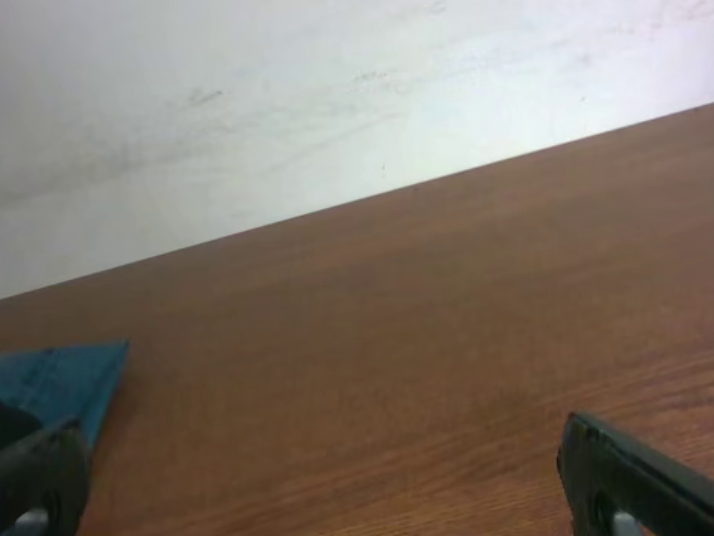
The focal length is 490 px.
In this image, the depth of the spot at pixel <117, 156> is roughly 55.1 cm.
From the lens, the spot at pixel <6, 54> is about 48.4 cm away.
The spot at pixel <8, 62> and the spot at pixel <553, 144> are 64.5 cm apart.
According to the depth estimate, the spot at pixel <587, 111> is 63.4 cm from the camera.
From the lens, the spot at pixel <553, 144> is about 64.7 cm away.
